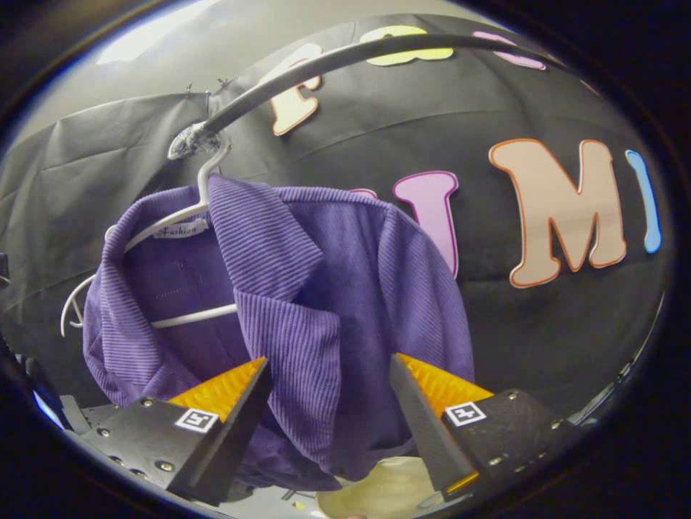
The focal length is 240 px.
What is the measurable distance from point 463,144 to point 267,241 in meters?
0.40

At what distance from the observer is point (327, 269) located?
0.581ft

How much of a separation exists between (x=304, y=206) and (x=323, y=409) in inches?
7.00

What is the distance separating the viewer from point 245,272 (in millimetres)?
141

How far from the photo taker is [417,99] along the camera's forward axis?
0.35m

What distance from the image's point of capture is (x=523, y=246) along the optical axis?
32.1cm

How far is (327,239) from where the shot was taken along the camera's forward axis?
179mm

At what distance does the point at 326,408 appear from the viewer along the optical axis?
0.13 m

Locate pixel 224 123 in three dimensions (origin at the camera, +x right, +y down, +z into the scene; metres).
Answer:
(-0.095, -0.127, 0.138)

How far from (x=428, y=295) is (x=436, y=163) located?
1.030 feet

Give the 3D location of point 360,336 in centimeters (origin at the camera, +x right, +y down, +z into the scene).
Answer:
(1.4, 7.3, 18.2)

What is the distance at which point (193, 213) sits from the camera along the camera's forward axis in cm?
15.4

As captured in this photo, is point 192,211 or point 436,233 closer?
point 192,211

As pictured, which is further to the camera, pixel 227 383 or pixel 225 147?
pixel 225 147

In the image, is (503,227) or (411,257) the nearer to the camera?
(411,257)

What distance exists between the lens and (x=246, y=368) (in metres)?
0.11

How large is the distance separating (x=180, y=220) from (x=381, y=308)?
0.19 meters
